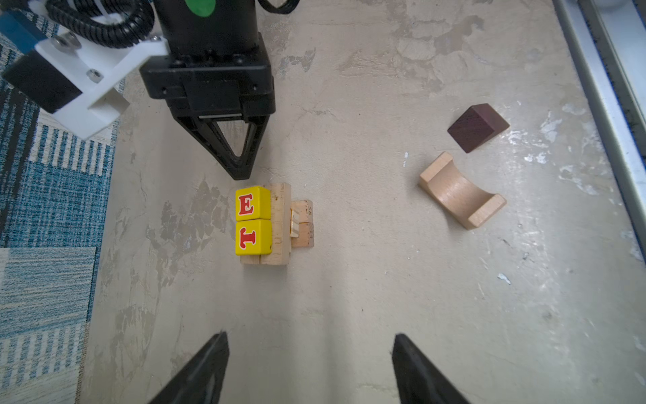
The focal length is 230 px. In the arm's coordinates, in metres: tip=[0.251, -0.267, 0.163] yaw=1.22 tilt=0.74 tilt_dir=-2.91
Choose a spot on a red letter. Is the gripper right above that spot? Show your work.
Red letter: at (245, 198)
Where the gripper would land: (375, 267)
Gap right in the picture ≈ -0.105 m
Gap up in the picture ≈ 0.064 m
Picture right, in the arm's axes = (cos(yaw), sin(yaw)) = (cos(1.22), sin(1.22)) = (0.344, 0.939)
Picture up, in the arm's axes = (-sin(yaw), cos(yaw)) = (-0.939, 0.344)
Move = gap right · picture right + gap up · picture up = -0.105 · (0.344, 0.939) + 0.064 · (-0.939, 0.344) = (-0.096, -0.077) m
Goal = tip + move = (0.251, -0.267) + (-0.096, -0.077) = (0.155, -0.344) m
Distance to move = √((-0.096)² + (-0.077)²) = 0.123 m
Lined up (within 0.02 m)? 0.123 ≥ 0.02, so no
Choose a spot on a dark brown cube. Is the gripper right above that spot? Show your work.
Dark brown cube: at (481, 122)
Where the gripper would land: (375, 267)
Gap right in the picture ≈ 0.097 m
Gap up in the picture ≈ 0.123 m
Picture right, in the arm's axes = (cos(yaw), sin(yaw)) = (cos(1.22), sin(1.22)) = (0.344, 0.939)
Picture up, in the arm's axes = (-sin(yaw), cos(yaw)) = (-0.939, 0.344)
Move = gap right · picture right + gap up · picture up = 0.097 · (0.344, 0.939) + 0.123 · (-0.939, 0.344) = (-0.082, 0.133) m
Goal = tip + move = (0.251, -0.267) + (-0.082, 0.133) = (0.169, -0.134) m
Distance to move = √((-0.082)² + 0.133²) = 0.156 m
Lined up (within 0.02 m)? 0.156 ≥ 0.02, so no
